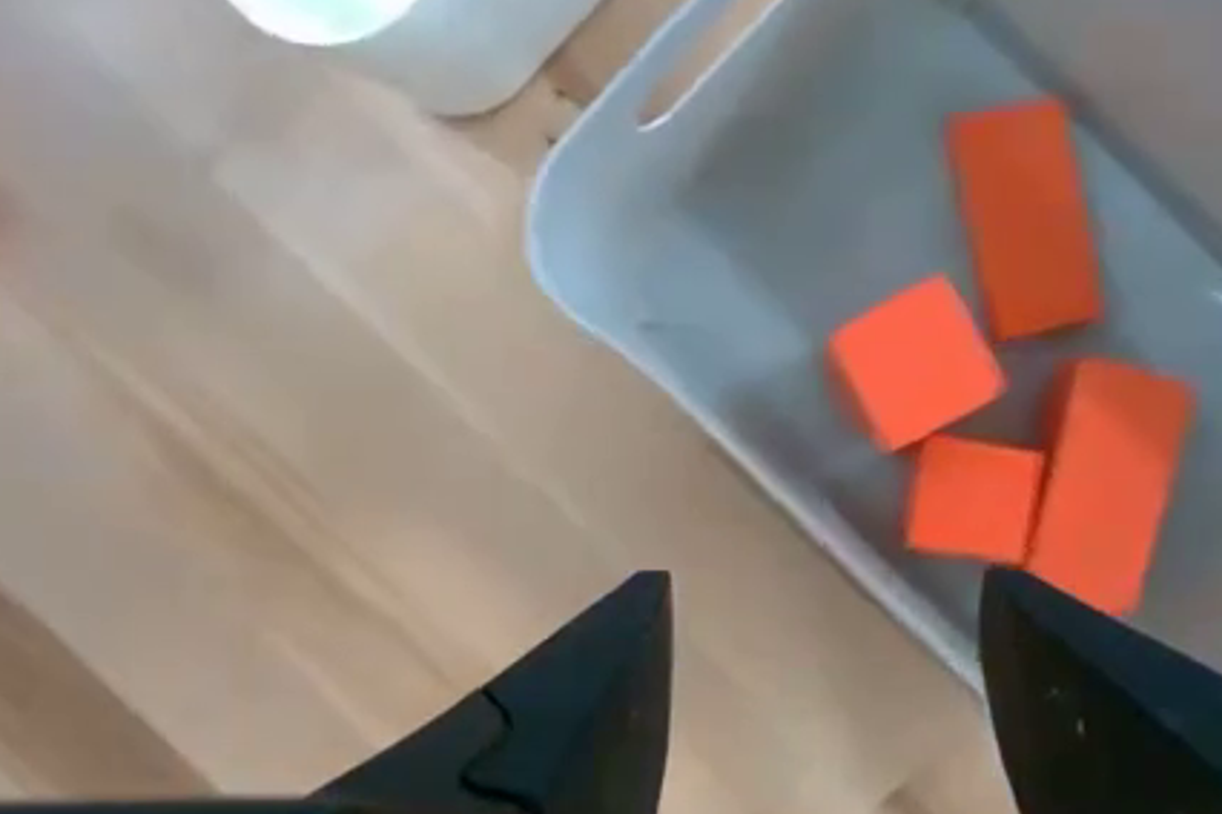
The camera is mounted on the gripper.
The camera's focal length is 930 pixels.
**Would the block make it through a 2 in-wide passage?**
Yes.

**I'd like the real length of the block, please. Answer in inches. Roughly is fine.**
2

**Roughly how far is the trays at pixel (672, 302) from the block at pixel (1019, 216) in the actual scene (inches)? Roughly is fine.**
4

